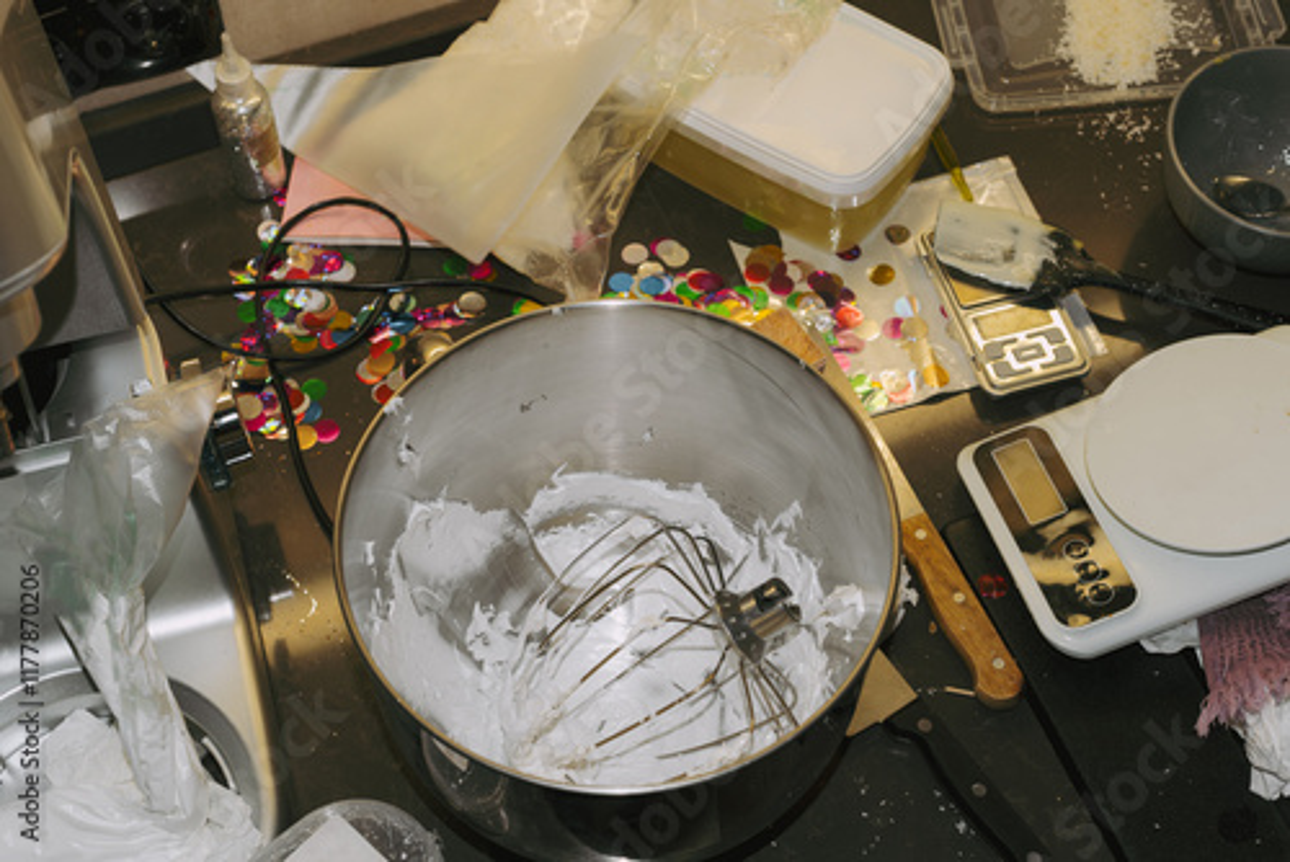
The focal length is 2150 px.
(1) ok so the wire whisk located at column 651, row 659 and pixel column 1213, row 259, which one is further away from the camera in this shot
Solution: pixel column 1213, row 259
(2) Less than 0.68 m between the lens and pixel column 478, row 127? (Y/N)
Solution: N
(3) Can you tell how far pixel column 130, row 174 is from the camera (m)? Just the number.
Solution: 1.073
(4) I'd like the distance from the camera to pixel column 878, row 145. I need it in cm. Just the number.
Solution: 102.6
